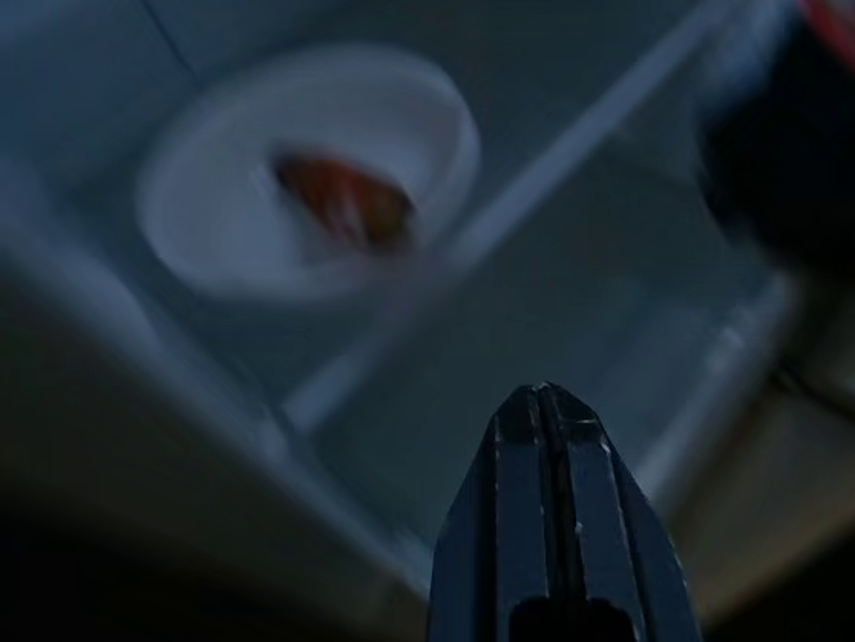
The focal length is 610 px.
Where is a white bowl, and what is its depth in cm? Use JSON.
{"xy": [222, 201], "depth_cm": 28.0}
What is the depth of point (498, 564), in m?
0.07
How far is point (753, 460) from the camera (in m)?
0.83
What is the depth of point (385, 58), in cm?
30.4
